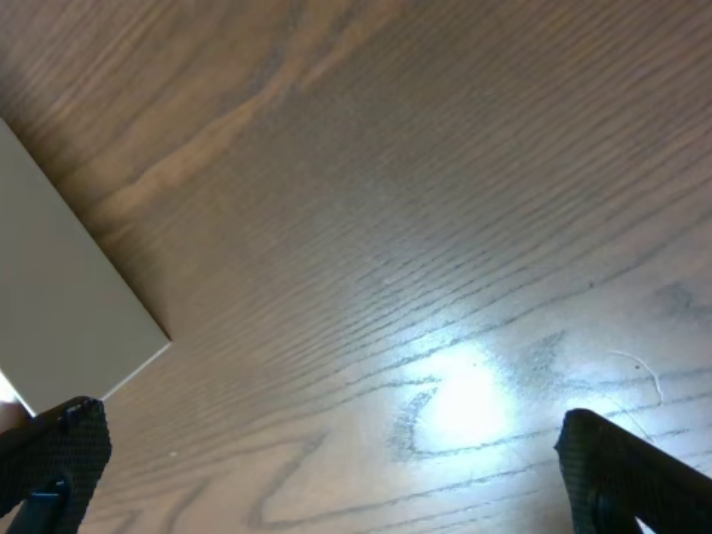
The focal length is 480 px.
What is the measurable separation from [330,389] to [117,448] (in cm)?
19.2

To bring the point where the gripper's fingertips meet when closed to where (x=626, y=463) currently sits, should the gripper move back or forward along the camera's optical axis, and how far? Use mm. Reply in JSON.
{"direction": "back", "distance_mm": 17}

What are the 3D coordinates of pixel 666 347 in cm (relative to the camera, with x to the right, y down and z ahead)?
(15.6, 4.1, 25.0)

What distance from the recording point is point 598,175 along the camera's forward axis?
232 millimetres

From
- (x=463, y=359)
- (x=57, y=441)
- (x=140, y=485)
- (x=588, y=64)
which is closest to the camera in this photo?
(x=57, y=441)

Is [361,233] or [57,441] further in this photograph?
[361,233]

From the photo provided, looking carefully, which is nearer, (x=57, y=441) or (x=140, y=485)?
(x=57, y=441)

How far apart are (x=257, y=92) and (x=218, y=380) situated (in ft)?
0.616

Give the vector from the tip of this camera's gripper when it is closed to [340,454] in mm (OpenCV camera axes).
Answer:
(-5, 89, 223)

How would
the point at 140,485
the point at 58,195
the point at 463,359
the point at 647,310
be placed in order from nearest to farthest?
1. the point at 647,310
2. the point at 463,359
3. the point at 58,195
4. the point at 140,485

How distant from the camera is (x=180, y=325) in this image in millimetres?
315

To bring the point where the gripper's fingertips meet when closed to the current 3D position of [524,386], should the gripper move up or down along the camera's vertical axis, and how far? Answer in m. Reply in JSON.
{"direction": "down", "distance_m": 0.032}

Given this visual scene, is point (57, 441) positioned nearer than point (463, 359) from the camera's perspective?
Yes

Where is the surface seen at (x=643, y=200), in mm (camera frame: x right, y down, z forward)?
(134, -31, 231)

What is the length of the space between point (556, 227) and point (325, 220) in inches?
4.71

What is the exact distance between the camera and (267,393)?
316 mm

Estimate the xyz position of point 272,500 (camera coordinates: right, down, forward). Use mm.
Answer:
(-61, 169, 345)

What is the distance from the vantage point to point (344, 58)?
240mm

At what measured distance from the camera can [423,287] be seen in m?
0.269

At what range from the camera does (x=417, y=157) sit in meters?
0.248

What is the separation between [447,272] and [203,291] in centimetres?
15.2

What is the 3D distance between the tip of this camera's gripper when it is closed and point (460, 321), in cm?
18.6

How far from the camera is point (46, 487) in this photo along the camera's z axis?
0.075 m

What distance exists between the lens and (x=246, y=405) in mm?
323

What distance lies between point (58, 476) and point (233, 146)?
0.711 feet

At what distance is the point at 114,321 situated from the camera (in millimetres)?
290

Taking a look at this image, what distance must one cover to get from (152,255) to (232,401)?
112 mm
